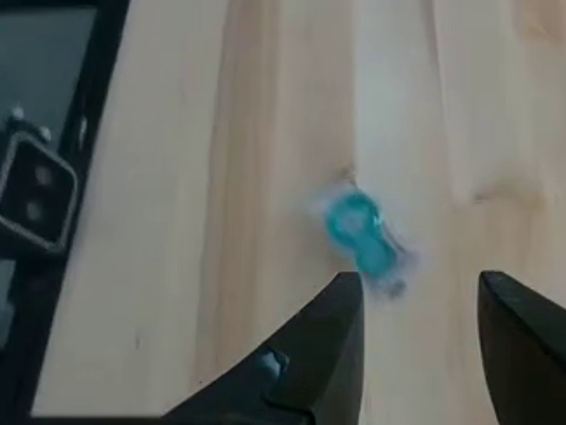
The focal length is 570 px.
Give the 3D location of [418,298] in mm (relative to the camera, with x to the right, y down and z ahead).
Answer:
(60, 38, 245)

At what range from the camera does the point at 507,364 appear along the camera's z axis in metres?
0.085

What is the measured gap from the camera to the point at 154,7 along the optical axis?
365 mm

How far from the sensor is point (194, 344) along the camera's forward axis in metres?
0.261

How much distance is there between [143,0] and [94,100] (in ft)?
0.257

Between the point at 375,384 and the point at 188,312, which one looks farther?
the point at 188,312

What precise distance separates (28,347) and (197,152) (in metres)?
0.119

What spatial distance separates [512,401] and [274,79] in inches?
10.24

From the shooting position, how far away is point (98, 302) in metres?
0.281

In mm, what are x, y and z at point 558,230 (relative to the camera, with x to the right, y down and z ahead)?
(125, 8, 242)

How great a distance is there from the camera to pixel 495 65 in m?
0.290

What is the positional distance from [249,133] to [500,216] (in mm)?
137

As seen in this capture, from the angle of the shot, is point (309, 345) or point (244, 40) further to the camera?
point (244, 40)

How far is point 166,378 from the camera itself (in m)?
0.257

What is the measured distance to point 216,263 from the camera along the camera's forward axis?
276 millimetres

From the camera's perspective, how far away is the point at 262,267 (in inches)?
10.61

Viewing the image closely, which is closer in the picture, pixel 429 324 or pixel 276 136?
pixel 429 324

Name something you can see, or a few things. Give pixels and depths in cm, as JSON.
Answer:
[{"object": "teal candy", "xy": [357, 232], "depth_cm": 25.3}]
